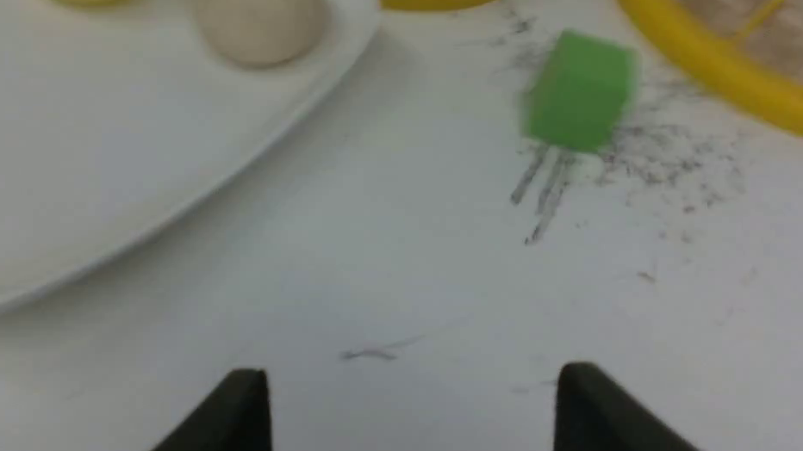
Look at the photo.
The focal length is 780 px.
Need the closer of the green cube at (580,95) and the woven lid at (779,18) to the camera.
green cube
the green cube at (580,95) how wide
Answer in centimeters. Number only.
3.8
